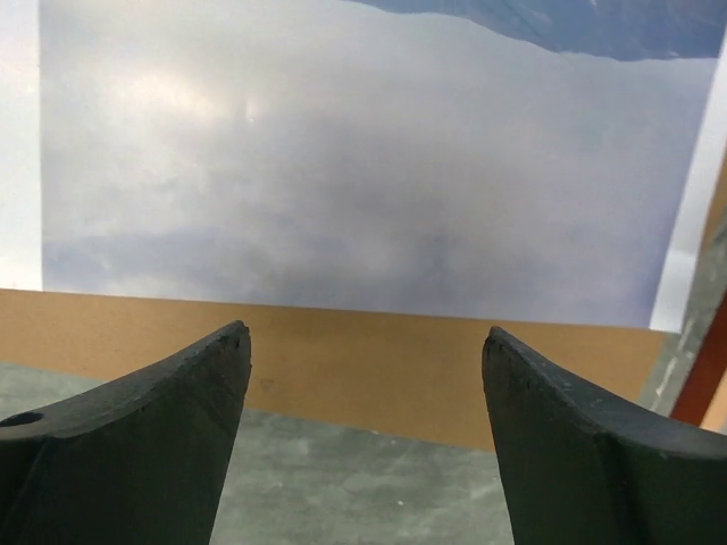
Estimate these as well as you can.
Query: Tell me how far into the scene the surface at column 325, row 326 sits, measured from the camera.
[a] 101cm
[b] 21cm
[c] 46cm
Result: b
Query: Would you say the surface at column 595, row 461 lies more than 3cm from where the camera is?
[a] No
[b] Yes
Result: b
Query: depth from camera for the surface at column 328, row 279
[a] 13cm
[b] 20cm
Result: b
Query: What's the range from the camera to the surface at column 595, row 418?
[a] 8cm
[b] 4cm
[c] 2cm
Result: a
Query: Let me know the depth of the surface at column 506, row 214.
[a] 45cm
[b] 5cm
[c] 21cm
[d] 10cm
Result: c
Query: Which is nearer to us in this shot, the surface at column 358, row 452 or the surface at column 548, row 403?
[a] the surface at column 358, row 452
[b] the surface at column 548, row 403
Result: b
